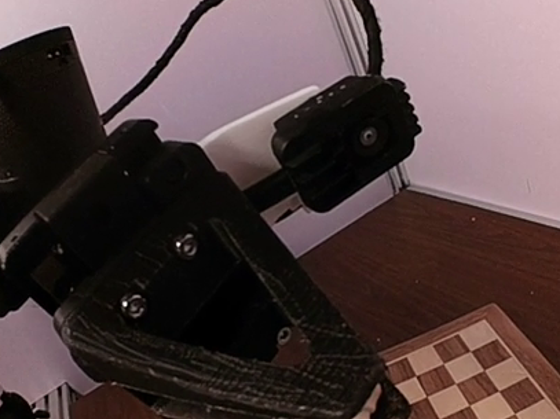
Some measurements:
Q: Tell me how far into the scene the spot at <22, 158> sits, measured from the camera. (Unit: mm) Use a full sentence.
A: The range from the camera to the spot at <22, 158> is 171 mm.
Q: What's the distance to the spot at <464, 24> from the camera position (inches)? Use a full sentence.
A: The spot at <464, 24> lies at roughly 22.9 in from the camera.
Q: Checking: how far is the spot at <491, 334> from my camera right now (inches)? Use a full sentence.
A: Along the camera's viewing axis, the spot at <491, 334> is 16.5 in out.
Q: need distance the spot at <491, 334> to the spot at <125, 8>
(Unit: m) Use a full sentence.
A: The distance from the spot at <491, 334> to the spot at <125, 8> is 0.657 m.
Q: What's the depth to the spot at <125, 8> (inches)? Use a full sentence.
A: The z-distance from the camera to the spot at <125, 8> is 25.2 in.
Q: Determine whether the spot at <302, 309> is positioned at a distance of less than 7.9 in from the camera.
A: Yep.
